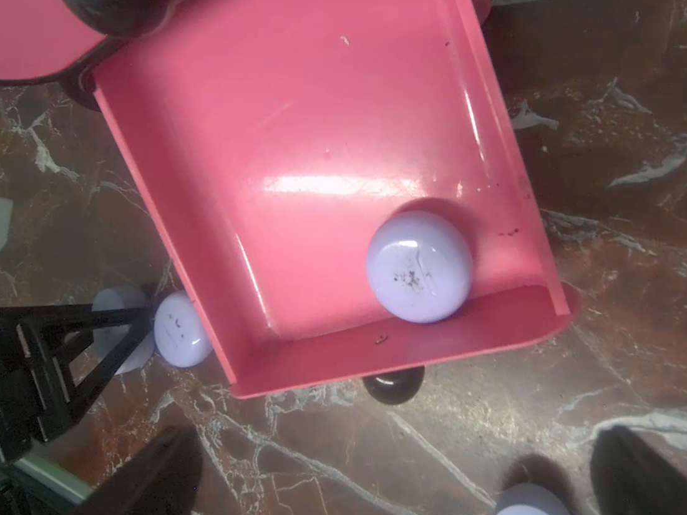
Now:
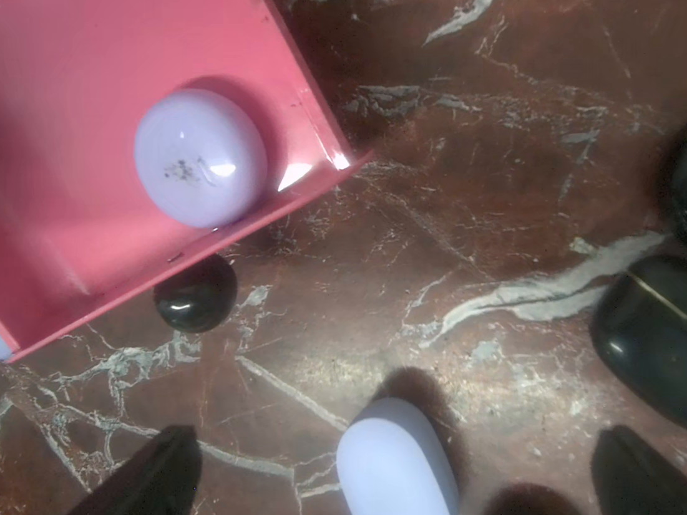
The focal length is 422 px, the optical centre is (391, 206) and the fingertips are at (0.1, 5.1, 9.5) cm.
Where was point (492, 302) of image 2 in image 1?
[643, 423]
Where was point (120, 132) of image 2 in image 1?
[346, 224]
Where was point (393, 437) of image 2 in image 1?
out of view
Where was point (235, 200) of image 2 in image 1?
[446, 307]
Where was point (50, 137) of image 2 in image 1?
[287, 215]
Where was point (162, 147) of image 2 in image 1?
[397, 258]
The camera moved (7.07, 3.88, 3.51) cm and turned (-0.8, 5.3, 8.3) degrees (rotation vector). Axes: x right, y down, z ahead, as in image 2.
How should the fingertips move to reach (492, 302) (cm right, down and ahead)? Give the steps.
Same point in image 1: (643, 423)
Lens distortion: small
With the camera's turn undone = (643, 423) rotated by (0.8, -5.3, -8.3) degrees = (617, 371)
Disparity in x = 617 − 492 = 125 px
Pixels from centre = 617 − 391 = 226 px
Depth = (focal length × move right − pixels from centre × move ahead) ÷ disparity = (422 × 7.07 − 226 × 3.51) ÷ 125 = (2983.54 − 793.26) ÷ 125 = 2190.28 ÷ 125 = 17.5 cm
Right of the camera ≈ 4.2 cm
Down from the camera ≈ 3.7 cm
Offset = (right, down, depth) − fingertips = (4.2, 3.7, 17.5) − (0.1, 5.1, 9.5) = (4.1, -1.4, 8.0) cm
Between the fingers? no
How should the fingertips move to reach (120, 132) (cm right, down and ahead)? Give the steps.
Same point in image 1: (346, 224)
Lens distortion: small
With the camera's turn undone = (346, 224) rotated by (0.8, -5.3, -8.3) degrees = (309, 228)
Disparity in x = 309 − 120 = 189 px
Pixels from centre = 309 − 391 = -82 px
Depth = (focal length × move right − pixels from centre × move ahead) ÷ disparity = (422 × 7.07 − (-82) × 3.51) ÷ 189 = (2983.54 − (-287.82)) ÷ 189 = 3271.36 ÷ 189 = 17.3 cm
Right of the camera ≈ -11.1 cm
Down from the camera ≈ -2.8 cm
Offset = (right, down, depth) − fingertips = (-11.1, -2.8, 17.3) − (0.1, 5.1, 9.5) = (-11.2, -7.9, 7.8) cm
Between the fingers? no
